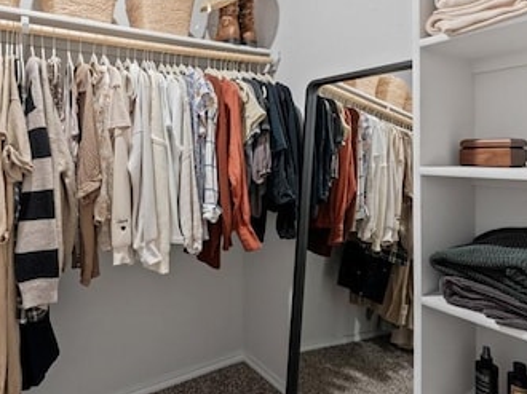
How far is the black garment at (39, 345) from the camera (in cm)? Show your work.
Endpoints: (36, 315), (40, 384)
True size ~ 24.6 cm
Apparent size = sqrt((40 - 36)**2 + (384 - 315)**2) = 69 px
Focal length ~ 370 px
Depth = focal length * true size / apparent size = 370 * 24.6 / 69 = 131.9 cm
